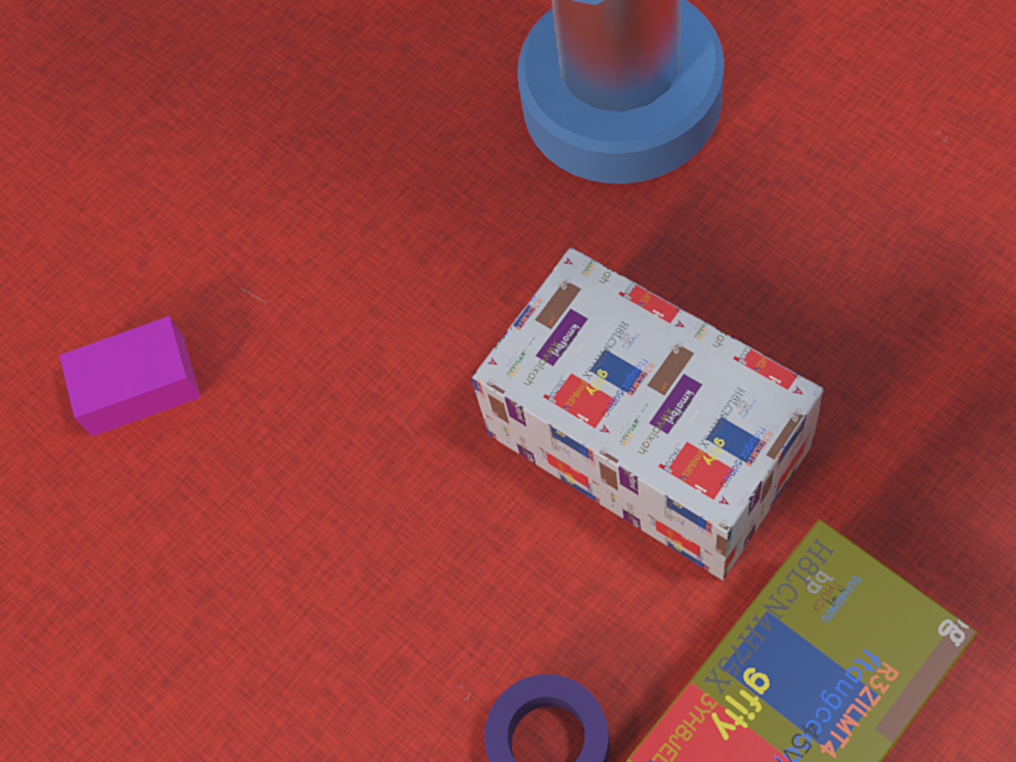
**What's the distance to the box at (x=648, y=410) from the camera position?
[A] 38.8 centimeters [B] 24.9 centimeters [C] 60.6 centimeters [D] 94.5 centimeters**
[C]

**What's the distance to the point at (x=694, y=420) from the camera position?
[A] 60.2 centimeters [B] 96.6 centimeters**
[A]

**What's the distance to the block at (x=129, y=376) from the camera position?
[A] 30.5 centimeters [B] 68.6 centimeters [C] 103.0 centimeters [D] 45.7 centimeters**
[B]

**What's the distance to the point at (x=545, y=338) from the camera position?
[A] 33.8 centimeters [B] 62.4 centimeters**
[B]

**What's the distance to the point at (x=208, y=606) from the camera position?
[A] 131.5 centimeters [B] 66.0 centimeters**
[B]

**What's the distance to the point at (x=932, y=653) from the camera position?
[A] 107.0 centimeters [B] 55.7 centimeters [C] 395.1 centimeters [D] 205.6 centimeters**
[B]

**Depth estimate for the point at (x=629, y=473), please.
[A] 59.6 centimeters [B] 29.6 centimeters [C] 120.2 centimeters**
[A]

